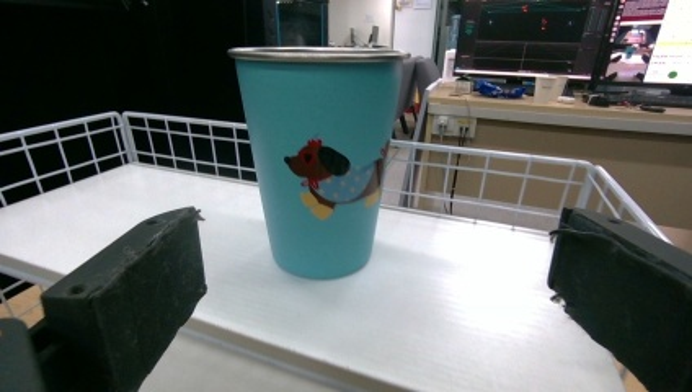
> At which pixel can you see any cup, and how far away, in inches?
[319, 155], 6.1 in
